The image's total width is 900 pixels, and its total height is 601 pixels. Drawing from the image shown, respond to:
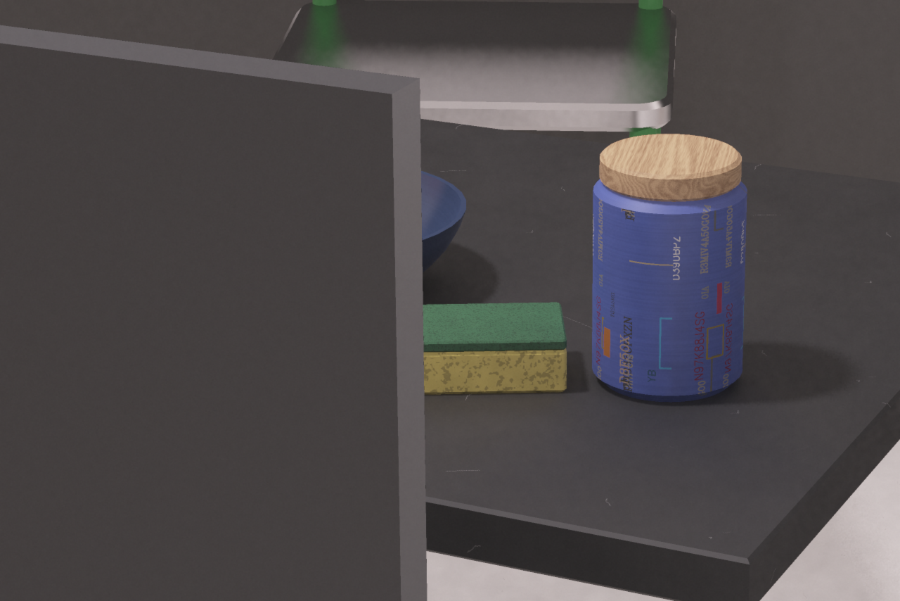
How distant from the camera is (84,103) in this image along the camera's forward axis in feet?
3.296

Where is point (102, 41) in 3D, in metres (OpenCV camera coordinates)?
(-0.120, -0.089, 1.013)

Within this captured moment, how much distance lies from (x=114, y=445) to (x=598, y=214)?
1.826ft

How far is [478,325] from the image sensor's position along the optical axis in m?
1.596

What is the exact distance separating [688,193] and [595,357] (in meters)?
0.115

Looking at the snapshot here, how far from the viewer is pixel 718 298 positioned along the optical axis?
5.096ft

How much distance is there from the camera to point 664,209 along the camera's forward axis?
153.0 cm

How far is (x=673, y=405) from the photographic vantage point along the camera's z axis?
1567 mm

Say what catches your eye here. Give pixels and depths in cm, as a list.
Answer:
- sponge (494, 348): 157.5 cm

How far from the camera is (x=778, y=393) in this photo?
158.2 centimetres

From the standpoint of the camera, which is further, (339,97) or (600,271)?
(600,271)

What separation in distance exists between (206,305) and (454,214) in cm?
74.0

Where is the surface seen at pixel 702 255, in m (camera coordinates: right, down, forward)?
(0.133, -0.024, 1.539)

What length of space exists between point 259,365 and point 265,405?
0.015m

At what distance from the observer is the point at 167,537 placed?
105.0 cm

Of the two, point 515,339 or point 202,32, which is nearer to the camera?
point 515,339

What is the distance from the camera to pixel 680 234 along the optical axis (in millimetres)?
1533

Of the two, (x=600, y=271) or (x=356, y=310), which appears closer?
(x=356, y=310)
